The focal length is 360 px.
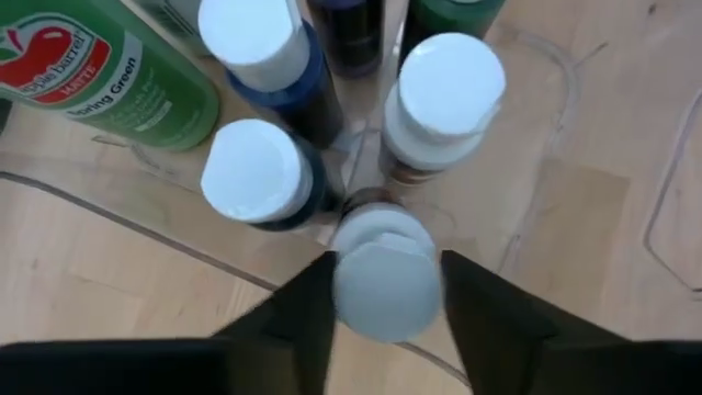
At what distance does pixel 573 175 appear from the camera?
0.579ft

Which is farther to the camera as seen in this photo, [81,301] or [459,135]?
[81,301]

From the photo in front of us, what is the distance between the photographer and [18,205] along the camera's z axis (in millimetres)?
190

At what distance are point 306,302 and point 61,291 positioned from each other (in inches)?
7.42

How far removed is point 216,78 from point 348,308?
0.153m

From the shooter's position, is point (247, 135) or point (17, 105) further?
point (17, 105)

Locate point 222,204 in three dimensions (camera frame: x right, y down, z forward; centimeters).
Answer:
(-3.0, 0.1, 8.0)

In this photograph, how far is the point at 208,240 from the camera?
0.606ft

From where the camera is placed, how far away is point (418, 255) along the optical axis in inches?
3.33

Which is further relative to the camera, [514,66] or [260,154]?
[514,66]

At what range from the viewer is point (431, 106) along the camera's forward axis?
0.077 meters

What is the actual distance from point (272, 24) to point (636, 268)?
0.646ft

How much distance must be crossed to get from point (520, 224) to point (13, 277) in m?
0.268

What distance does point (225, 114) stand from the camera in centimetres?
18.6

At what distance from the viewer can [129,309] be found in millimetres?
185

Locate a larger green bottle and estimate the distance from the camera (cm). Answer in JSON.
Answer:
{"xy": [104, 71], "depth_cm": 11.0}

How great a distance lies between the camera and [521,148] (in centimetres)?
17.8

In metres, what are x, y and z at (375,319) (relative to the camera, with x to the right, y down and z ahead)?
(0.005, 0.029, 0.086)
